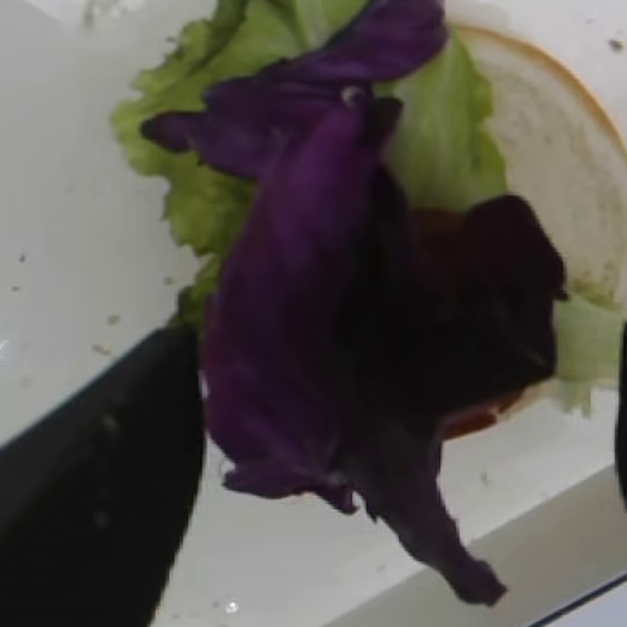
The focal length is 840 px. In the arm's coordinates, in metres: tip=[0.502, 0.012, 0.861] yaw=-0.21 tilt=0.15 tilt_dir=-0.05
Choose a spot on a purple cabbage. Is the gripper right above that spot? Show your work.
Purple cabbage: at (335, 320)
Where the gripper would land: (408, 370)
Offset right in the image ≈ -0.009 m
Offset up in the image ≈ 0.004 m
Image right, in the arm's axes = (cos(yaw), sin(yaw)) = (cos(-0.21), sin(-0.21)) = (0.978, -0.208)
Image up, in the arm's axes = (-sin(yaw), cos(yaw)) = (0.208, 0.978)
Move = offset right × image right + offset up × image up = -0.009 × (0.978, -0.208) + 0.004 × (0.208, 0.978) = (-0.008, 0.006) m
Goal = tip + move = (0.502, 0.012) + (-0.008, 0.006) = (0.494, 0.018) m
Distance to move = √((-0.008)² + 0.006²) = 0.010 m
Lined up (within 0.02 m)? 0.010 < 0.02, so yes
